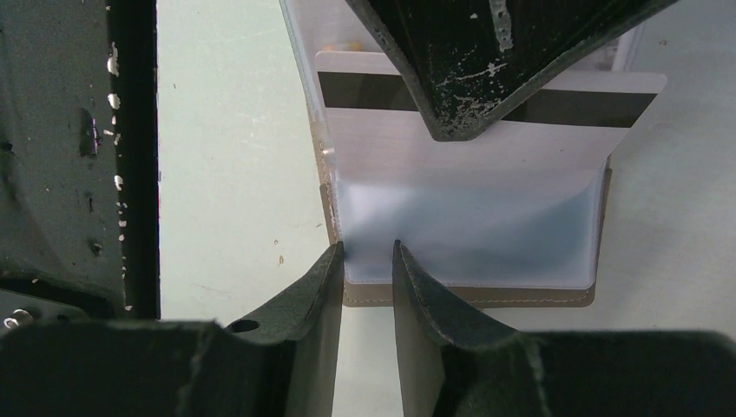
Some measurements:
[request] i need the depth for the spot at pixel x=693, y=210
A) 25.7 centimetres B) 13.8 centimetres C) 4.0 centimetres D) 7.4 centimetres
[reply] B) 13.8 centimetres
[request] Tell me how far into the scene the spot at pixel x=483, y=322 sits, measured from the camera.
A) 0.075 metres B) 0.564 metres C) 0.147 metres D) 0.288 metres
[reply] A) 0.075 metres
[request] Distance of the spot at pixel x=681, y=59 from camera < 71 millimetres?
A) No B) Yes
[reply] A) No
